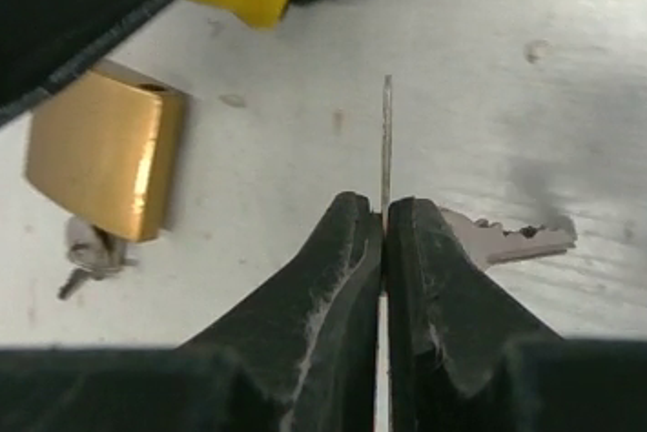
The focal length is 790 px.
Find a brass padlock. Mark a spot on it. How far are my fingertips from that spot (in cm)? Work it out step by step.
Where the fingertips would meet: pixel (382, 207), depth ≈ 14.9 cm
Brass padlock: pixel (106, 124), depth ≈ 25.9 cm
Ahead = object depth − fingertip depth = 25.9 − 14.9 = 11.0 cm
Right of the fingertips ≈ -9.3 cm
Down from the fingertips ≈ -1.3 cm
Total distance = √(ahead² + right² + down²) = √(11.0² + (-9.3)² + (-1.3)²) = 14.5 cm
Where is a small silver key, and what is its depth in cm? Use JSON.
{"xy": [492, 243], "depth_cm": 19.2}
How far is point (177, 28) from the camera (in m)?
0.257
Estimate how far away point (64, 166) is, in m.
0.271
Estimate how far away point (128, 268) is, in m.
0.281
